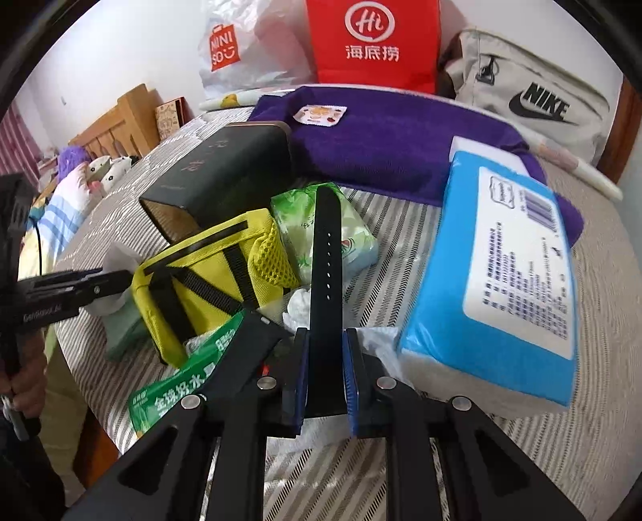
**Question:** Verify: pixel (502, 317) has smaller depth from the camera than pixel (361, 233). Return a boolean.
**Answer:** True

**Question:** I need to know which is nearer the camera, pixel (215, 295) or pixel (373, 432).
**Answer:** pixel (373, 432)

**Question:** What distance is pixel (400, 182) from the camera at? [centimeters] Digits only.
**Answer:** 18.9

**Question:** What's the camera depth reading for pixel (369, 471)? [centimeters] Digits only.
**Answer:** 9.7

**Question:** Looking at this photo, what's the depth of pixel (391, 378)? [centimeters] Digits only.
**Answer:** 8.0

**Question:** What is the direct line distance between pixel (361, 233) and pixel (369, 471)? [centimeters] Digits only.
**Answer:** 13.9

